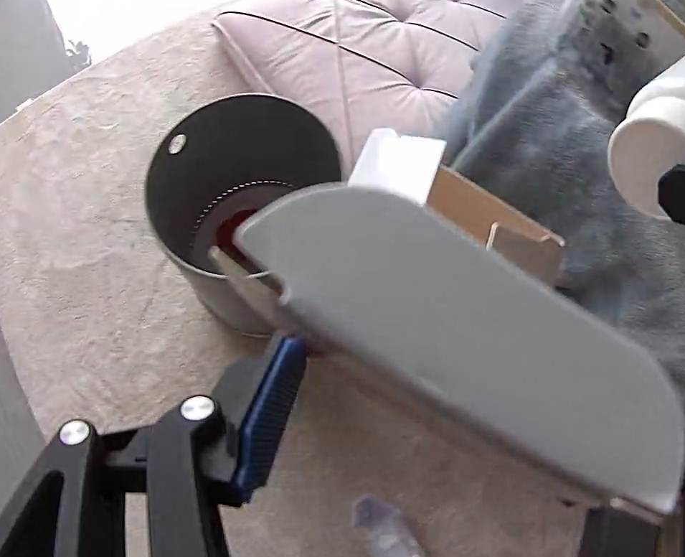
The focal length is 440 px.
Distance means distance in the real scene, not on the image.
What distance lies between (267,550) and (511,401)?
0.671 m

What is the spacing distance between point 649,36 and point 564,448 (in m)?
0.348

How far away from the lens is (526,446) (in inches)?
2.72

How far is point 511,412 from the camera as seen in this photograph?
0.227 feet

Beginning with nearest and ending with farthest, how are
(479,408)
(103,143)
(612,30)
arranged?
(479,408) → (612,30) → (103,143)

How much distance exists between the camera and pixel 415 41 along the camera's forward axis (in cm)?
74.7

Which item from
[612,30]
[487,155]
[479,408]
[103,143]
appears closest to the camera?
[479,408]

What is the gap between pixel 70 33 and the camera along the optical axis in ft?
3.078

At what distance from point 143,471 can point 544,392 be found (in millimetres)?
78

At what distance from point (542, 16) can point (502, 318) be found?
0.462 m

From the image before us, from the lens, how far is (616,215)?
33.0cm

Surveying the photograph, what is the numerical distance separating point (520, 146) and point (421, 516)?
55.3cm

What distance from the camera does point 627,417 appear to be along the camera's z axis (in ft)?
0.221

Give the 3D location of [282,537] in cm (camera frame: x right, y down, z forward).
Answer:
(-10.4, 40.2, 59.0)

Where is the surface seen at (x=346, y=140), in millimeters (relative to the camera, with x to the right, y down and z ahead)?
(4, -216, 667)

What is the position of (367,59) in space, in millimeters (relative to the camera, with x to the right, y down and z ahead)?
(38, -389, 718)

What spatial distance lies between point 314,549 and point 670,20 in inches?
30.49

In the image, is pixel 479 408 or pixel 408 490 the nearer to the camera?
pixel 479 408

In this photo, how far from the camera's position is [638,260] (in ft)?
1.053

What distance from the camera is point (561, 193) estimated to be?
377mm

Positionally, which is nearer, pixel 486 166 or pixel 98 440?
pixel 98 440

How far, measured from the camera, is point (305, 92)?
688 mm

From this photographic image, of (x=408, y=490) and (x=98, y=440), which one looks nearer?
(x=98, y=440)
